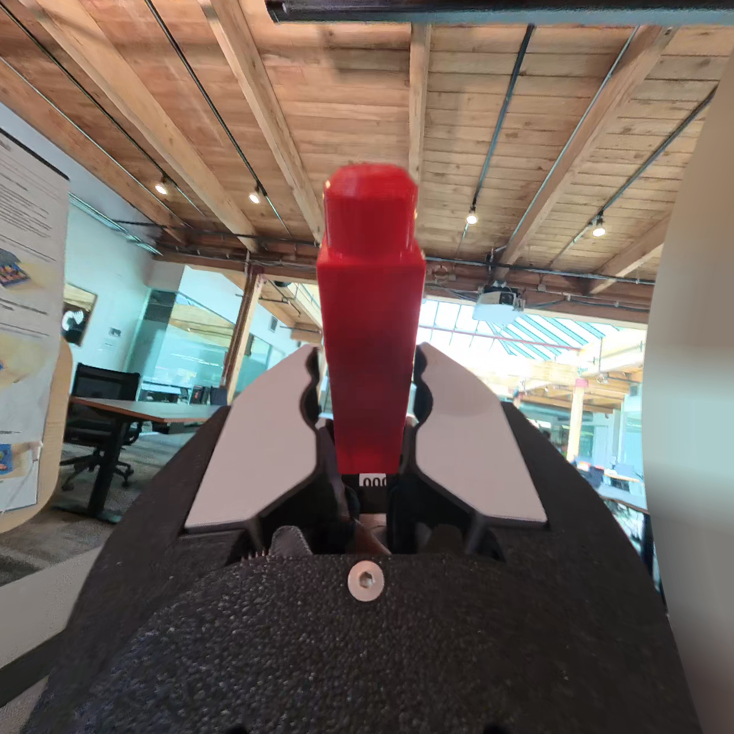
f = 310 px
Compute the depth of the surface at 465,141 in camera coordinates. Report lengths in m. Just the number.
2.62
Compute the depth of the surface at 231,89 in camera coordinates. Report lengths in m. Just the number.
2.58
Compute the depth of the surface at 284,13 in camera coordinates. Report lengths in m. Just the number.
1.64
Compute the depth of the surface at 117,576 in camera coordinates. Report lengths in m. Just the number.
0.05
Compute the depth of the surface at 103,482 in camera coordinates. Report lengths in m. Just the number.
2.10
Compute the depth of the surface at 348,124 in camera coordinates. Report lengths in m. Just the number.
2.69
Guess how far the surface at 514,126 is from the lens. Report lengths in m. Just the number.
2.42
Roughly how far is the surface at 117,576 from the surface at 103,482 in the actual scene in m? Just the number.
2.80
